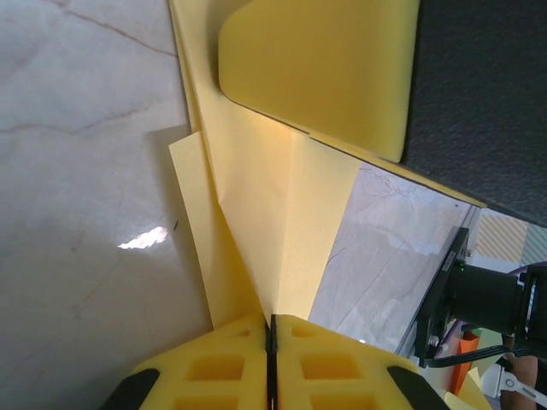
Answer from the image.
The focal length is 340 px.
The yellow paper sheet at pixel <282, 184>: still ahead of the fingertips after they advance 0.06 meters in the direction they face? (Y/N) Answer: N.
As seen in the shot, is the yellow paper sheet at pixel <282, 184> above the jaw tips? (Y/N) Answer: Y.
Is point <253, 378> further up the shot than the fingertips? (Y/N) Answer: N.
